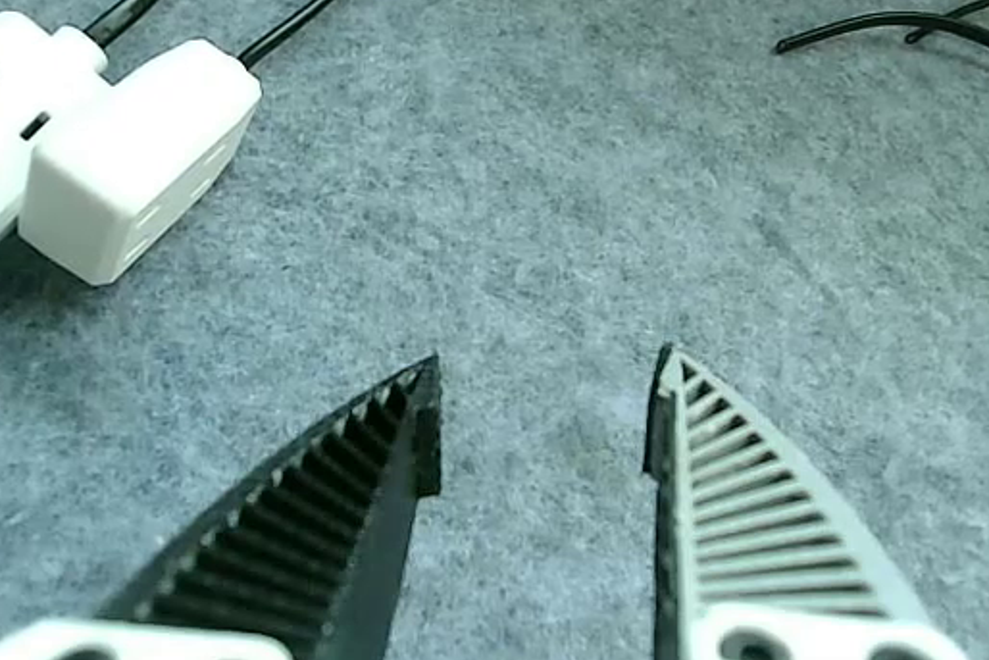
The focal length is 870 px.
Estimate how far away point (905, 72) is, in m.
0.29
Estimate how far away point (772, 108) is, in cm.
26.0
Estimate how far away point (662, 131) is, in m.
0.24
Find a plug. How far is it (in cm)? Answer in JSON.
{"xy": [135, 158], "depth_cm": 15.4}
